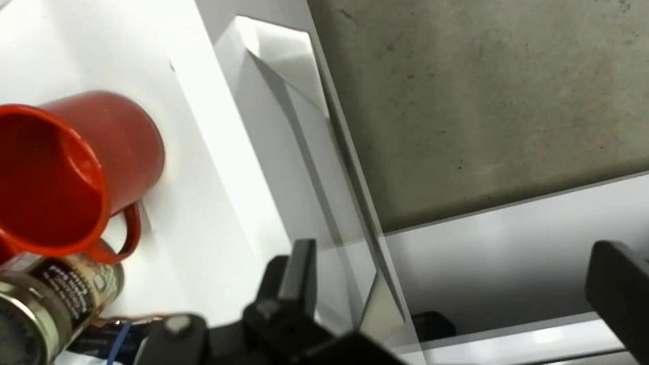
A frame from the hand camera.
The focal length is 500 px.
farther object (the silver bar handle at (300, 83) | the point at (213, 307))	The point at (213, 307).
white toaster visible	N.
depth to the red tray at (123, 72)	Not visible.
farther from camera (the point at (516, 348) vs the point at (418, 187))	The point at (418, 187).
